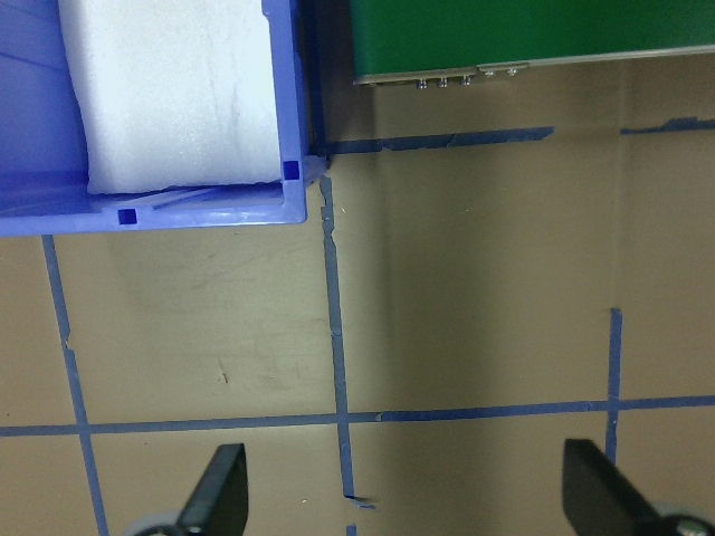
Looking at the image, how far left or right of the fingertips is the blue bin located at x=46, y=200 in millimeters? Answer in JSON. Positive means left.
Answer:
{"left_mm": 230}
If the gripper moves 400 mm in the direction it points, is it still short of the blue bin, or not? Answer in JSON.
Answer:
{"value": false}
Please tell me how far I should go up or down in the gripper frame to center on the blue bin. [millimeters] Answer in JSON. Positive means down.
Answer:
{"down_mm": -83}
